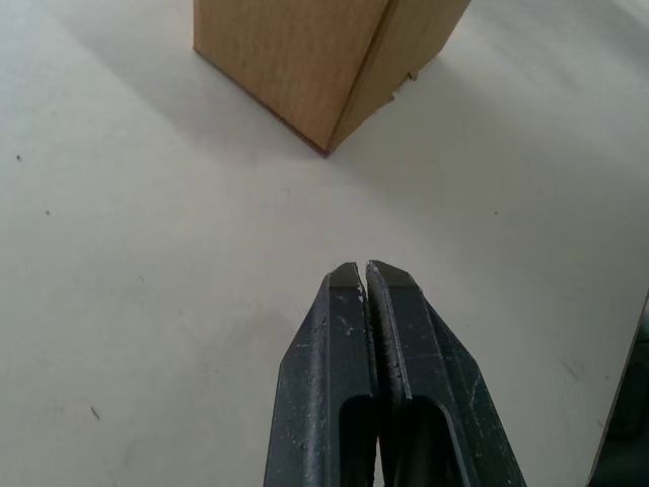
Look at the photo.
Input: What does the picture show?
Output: A gripper's closed dark fingers above a pale surface, with a brown cardboard box in front of them.
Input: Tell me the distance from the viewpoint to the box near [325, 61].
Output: 4.8 inches
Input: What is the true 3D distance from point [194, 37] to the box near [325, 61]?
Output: 2.3 inches
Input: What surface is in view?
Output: It is a plain, pale surface with a few small marks.
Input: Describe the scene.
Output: A closed pair of dark, scuffed gripper fingers points over a pale, flat surface. A brown cardboard box stands at the top of the view, with one corner facing the gripper. The surface has a few small specks and marks, and a dark area shows past its edge at the right.
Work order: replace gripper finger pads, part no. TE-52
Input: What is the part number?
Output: TE-52
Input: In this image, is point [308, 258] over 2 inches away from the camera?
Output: Yes
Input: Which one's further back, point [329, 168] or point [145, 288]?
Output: Point [329, 168]
